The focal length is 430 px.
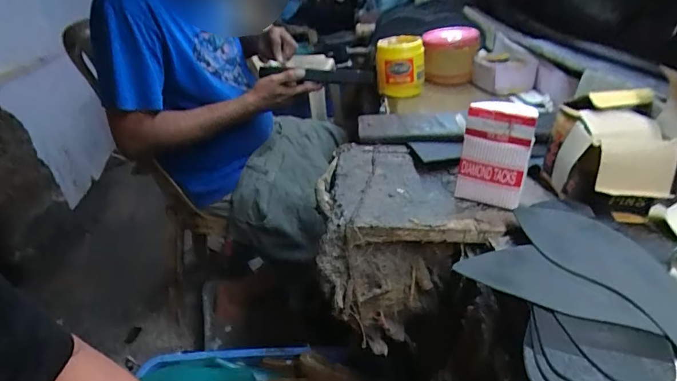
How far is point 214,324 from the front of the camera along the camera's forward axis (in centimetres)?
116.8

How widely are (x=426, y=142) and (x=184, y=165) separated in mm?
563

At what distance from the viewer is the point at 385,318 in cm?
54.6

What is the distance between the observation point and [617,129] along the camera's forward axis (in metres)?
0.463

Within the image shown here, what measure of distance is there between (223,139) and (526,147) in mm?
665

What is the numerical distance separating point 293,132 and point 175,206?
36.7 cm

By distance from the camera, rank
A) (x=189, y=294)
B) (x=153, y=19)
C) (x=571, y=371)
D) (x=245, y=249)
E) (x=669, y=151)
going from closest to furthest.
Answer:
(x=571, y=371) < (x=669, y=151) < (x=153, y=19) < (x=189, y=294) < (x=245, y=249)

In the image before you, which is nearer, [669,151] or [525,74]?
[669,151]

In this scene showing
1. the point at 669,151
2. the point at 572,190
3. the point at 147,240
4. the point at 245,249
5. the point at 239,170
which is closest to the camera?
the point at 669,151

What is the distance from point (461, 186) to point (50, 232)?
171.7 cm

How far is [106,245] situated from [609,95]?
1.730 metres

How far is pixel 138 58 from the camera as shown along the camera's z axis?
841 millimetres

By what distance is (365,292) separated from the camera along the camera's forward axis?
50.1cm

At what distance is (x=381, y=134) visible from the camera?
26.97 inches

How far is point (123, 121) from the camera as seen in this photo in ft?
2.810

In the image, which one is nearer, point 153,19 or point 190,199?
point 153,19

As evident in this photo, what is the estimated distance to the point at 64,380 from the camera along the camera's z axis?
0.297 meters

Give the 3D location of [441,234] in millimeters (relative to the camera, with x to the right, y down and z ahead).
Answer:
(114, 48, 475)

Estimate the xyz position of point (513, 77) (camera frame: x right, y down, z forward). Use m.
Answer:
(0.338, -0.218, 0.832)

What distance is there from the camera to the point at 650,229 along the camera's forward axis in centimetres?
46.5

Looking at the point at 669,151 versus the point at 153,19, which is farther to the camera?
the point at 153,19

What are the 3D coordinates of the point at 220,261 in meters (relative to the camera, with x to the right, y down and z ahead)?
(-0.432, 0.262, 1.584)
